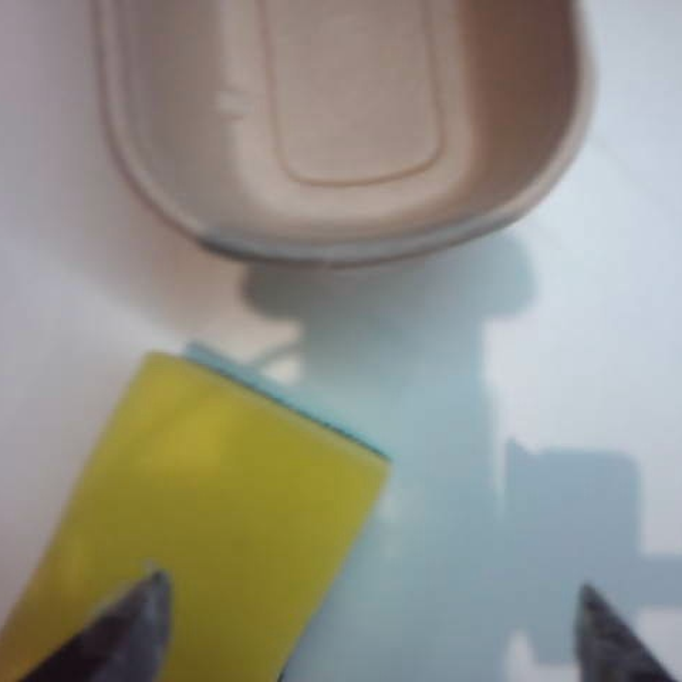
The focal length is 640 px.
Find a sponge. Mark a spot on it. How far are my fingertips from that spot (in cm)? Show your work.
Where the fingertips would meet: at (372, 590), depth: about 9.6 cm
Sponge: at (215, 486), depth: about 16.1 cm
Forward = object depth - fingertip depth = 16.1 - 9.6 = 6.5 cm
Right of the fingertips: about -4.5 cm
Down from the fingertips: about 0.0 cm
Distance = sqrt(forward^2 + right^2 + down^2) = sqrt(6.5^2 + (-4.5)^2 + 0.0^2) = 7.9 cm
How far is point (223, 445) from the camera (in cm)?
16.3
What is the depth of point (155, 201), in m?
0.15
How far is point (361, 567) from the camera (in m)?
0.20
